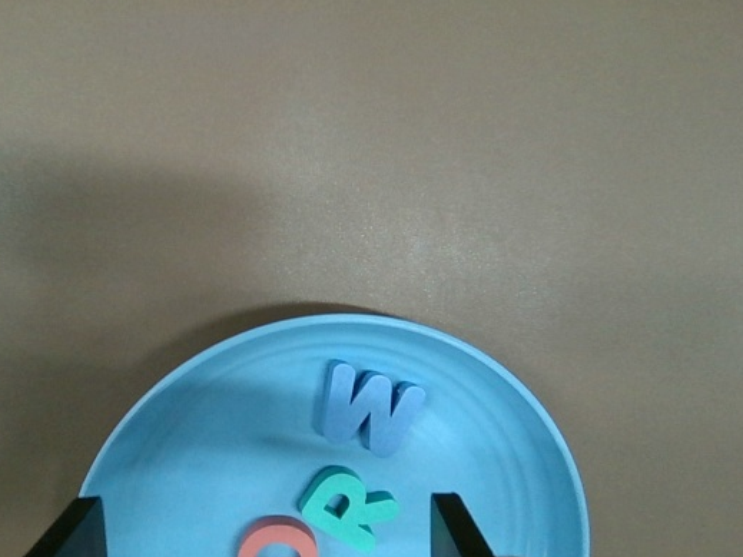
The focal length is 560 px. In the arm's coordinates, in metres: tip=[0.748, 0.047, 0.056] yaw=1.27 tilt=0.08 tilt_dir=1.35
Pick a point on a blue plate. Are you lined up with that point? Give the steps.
Blue plate: at (218, 451)
Going straight down, the gripper lands at: (265, 439)
Error right in the picture ≈ -0.018 m
Error up in the picture ≈ -0.003 m
Picture right, in the arm's axes = (cos(yaw), sin(yaw)) = (cos(1.27), sin(1.27)) = (0.296, 0.955)
Picture up, in the arm's axes = (-sin(yaw), cos(yaw)) = (-0.955, 0.296)
Move = error right × picture right + error up × picture up = -0.018 × (0.296, 0.955) + (-0.003) × (-0.955, 0.296) = (-0.002, -0.018) m
New position = tip + move = (0.748, 0.047) + (-0.002, -0.018) = (0.746, 0.029) m
Distance to move = √((-0.002)² + (-0.018)²) = 0.018 m
Lined up (within 0.02 m)? 0.018 < 0.02, so yes
